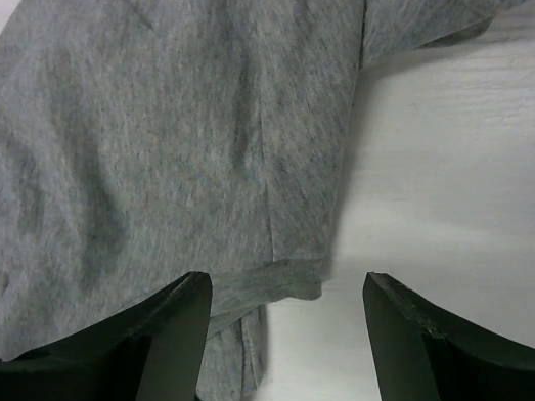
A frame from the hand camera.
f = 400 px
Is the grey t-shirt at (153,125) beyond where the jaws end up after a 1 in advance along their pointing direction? yes
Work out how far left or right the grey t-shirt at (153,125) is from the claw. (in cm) left: 5.6
